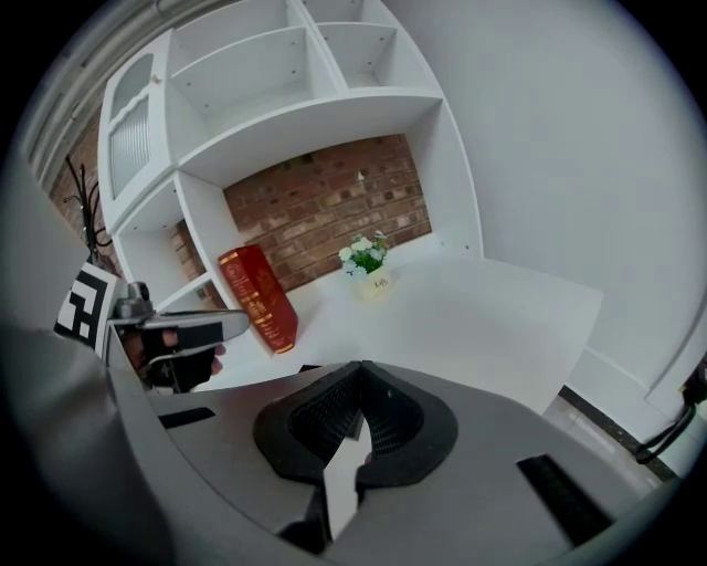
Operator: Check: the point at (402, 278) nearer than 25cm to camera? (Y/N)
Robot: N
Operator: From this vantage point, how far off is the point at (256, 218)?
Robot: Close to 53.2cm.
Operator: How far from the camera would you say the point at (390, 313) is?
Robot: About 39.5cm.
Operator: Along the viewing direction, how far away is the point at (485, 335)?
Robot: About 23.9cm from the camera.
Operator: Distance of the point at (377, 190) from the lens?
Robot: Roughly 61.9cm from the viewpoint.
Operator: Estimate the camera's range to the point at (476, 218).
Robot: About 43.0cm.
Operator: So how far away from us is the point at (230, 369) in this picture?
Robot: Estimated at 36.6cm.
